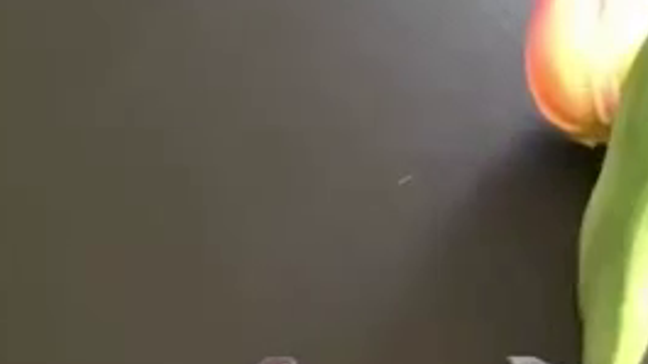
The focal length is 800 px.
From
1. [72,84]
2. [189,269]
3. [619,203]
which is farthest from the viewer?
[72,84]

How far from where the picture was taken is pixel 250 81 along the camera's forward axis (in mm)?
210

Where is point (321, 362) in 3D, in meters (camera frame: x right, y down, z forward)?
(0.000, 0.039, 0.168)

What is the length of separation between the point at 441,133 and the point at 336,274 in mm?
45

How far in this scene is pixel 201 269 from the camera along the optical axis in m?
0.18

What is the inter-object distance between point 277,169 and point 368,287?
3.8 centimetres

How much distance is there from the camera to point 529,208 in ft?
0.60

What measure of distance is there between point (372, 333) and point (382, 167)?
4.2 cm

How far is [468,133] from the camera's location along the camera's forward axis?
196 mm

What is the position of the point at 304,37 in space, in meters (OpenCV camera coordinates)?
(-0.005, -0.038, 0.217)

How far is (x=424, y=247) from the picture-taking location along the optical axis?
0.593ft

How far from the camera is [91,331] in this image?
17.6 centimetres

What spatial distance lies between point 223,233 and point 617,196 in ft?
0.28

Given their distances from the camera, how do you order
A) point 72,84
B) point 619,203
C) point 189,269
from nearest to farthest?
point 619,203, point 189,269, point 72,84

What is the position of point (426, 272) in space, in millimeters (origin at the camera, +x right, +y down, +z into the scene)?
(23, 20, 178)

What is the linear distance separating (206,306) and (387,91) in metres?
0.07

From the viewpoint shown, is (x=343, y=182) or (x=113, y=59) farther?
(x=113, y=59)

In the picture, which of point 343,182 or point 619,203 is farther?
point 343,182

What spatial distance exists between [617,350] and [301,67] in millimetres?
107

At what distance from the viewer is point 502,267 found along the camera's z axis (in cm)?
17.7

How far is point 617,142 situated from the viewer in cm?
16.5

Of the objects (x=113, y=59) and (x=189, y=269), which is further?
(x=113, y=59)

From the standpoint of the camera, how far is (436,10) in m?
0.22
